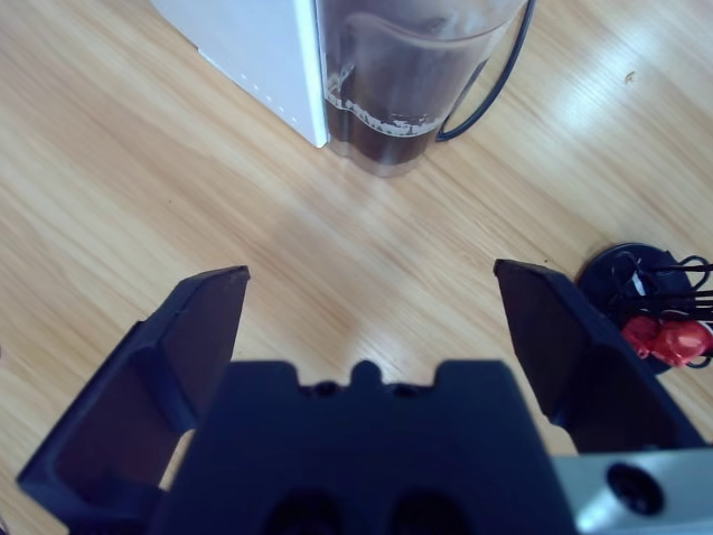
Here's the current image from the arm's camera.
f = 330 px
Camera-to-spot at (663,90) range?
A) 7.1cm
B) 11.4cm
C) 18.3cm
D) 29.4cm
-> D
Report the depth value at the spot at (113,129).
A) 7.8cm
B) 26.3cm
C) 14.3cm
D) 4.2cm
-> B
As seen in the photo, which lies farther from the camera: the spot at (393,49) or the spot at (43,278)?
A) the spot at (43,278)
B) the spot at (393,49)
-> A
